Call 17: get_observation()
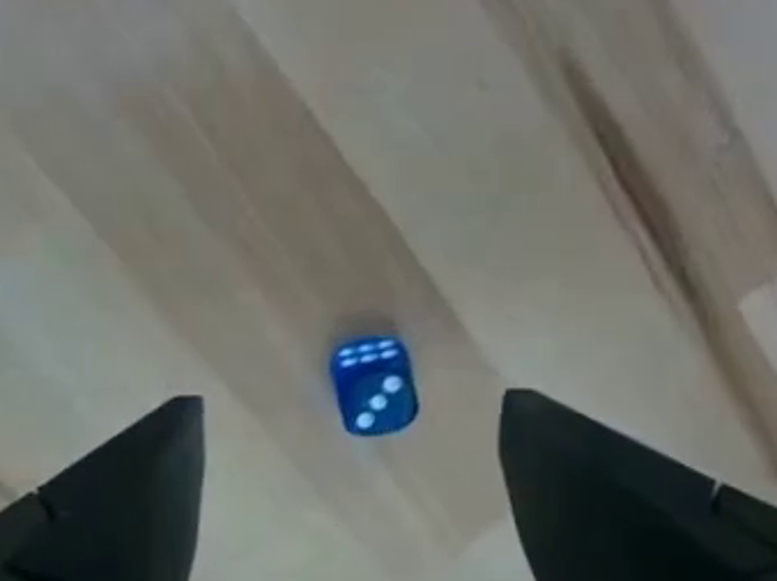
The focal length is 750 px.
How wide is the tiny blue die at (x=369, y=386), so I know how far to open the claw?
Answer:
1.4 centimetres
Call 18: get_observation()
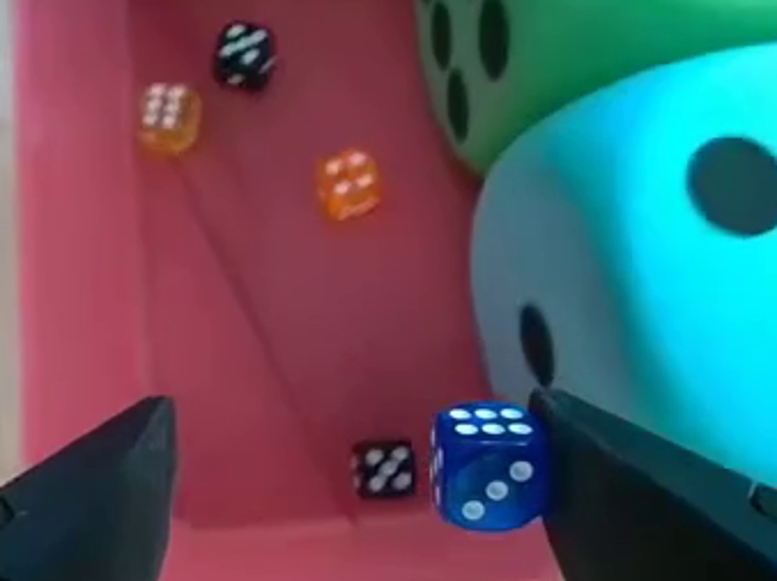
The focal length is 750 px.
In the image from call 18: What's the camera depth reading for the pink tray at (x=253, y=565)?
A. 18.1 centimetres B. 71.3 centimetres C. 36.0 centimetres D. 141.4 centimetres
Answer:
A.
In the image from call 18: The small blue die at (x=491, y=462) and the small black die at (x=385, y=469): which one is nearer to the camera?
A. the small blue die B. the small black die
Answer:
A.
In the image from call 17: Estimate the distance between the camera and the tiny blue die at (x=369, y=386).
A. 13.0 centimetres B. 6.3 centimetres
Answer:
A.
